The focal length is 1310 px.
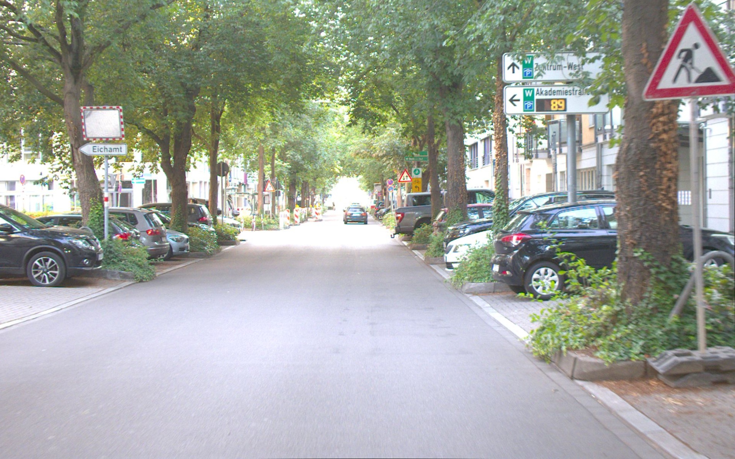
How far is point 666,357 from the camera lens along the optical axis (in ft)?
36.1

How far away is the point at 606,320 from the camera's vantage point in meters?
11.8

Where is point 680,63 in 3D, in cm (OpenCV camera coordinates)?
(247, -125, 1024)

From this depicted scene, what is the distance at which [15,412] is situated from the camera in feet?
32.1

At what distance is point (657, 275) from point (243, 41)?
26743mm

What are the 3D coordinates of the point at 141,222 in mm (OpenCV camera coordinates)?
(-5779, -63, 33860)

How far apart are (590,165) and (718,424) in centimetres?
4258

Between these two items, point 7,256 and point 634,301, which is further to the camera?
point 7,256

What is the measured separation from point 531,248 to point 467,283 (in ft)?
13.4

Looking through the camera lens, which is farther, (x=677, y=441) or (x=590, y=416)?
(x=590, y=416)

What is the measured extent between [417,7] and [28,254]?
30.3ft

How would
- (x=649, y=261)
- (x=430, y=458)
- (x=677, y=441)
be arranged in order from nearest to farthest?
1. (x=430, y=458)
2. (x=677, y=441)
3. (x=649, y=261)

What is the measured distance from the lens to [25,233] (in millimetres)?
25640

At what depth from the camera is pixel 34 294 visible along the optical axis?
22872 millimetres

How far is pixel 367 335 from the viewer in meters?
15.3

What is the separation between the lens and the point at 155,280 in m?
27.6

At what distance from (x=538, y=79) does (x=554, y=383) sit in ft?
39.4

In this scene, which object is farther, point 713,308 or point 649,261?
point 649,261

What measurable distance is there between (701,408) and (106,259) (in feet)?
59.7

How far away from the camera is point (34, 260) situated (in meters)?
25.7

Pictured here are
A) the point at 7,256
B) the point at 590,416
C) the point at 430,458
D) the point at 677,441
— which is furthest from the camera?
the point at 7,256

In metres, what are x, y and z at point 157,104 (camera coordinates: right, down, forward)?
(-6.42, -3.71, 40.63)

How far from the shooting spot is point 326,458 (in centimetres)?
781
